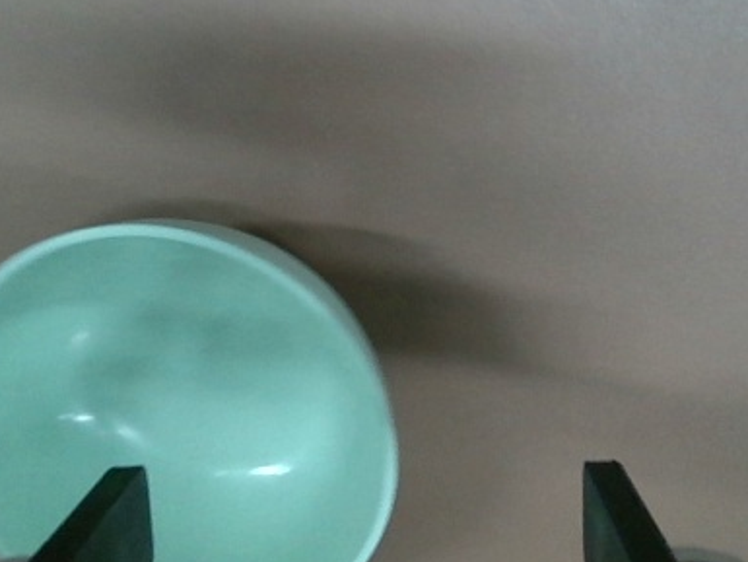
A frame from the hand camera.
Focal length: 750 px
Prompt: How much reach is still needed along the approach axis to get level with the green bowl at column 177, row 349, in millimeters? Digits only.
Response: 96

Prompt: Align with the green bowl: left or right?
Response: left

